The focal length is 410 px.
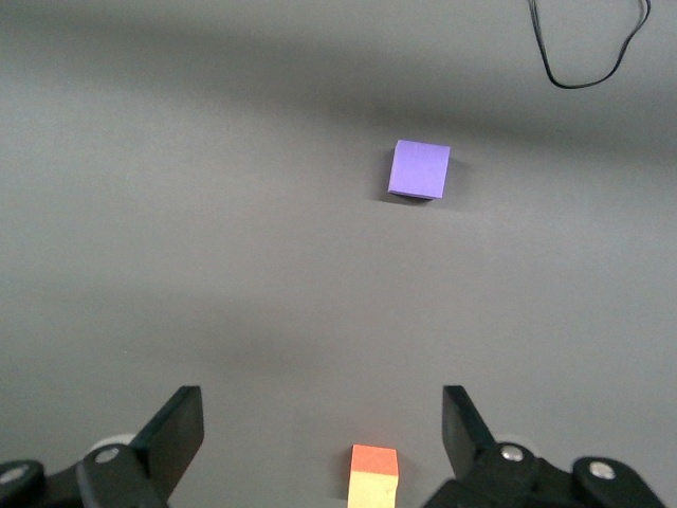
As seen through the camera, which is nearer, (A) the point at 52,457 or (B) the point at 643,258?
(B) the point at 643,258

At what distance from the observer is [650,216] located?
52.5cm

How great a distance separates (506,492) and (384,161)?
0.483m

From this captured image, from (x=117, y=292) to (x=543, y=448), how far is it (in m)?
0.634

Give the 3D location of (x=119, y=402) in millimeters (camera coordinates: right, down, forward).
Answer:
(-326, 216, 595)

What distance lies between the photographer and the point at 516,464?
10.0 centimetres

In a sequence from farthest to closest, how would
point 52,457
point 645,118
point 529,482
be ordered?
1. point 52,457
2. point 645,118
3. point 529,482

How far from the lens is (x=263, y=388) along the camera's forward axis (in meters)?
0.579

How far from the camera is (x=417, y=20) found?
1.709ft

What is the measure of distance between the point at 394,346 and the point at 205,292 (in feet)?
0.892

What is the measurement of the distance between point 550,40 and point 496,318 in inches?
14.25

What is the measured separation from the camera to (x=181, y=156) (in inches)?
21.89

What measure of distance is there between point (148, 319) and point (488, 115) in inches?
21.26

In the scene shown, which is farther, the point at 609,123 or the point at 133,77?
the point at 133,77

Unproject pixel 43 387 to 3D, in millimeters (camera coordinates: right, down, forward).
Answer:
(-440, 196, 600)

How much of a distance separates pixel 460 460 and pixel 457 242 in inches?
17.39

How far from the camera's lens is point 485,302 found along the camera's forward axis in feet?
1.798

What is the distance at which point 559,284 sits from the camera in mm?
540

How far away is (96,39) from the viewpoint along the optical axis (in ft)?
1.802

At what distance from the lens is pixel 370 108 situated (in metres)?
0.535

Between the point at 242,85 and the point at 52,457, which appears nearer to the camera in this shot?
the point at 242,85

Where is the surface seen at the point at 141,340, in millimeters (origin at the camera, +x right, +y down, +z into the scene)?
(-287, 122, 584)

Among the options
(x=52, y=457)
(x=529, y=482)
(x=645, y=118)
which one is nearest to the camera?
(x=529, y=482)
